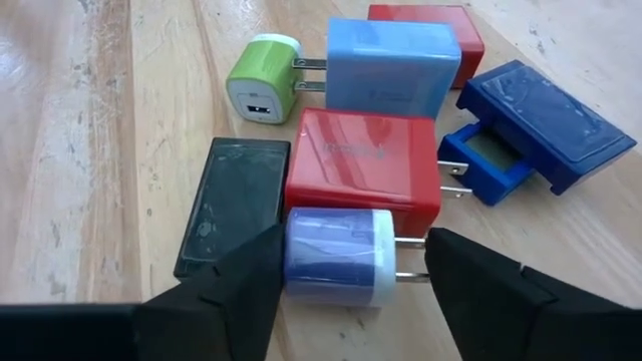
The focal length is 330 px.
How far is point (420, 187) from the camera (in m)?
0.117
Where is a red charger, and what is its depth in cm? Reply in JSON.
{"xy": [366, 171], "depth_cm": 12.1}
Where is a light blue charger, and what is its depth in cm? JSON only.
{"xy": [390, 68], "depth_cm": 13.5}
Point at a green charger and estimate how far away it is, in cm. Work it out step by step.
Pixel: (263, 90)
Edge pixels: (247, 118), (288, 36)
Size in the image = √((288 − 247)² + (118 − 36)²) = 92 px
Physical size ≈ 4.5 cm
Distance from the camera = focal length × physical size / size in the image = 330 × 4.5 / 92 = 16.1 cm
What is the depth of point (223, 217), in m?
0.119
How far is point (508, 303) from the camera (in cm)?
6.4
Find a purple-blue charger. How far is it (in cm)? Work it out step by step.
Pixel: (331, 255)
Edge pixels: (339, 304), (341, 208)
Size in the image = √((341 − 339)² + (304 − 208)²) = 96 px
Physical size ≈ 3.1 cm
Distance from the camera = focal length × physical size / size in the image = 330 × 3.1 / 96 = 10.7 cm
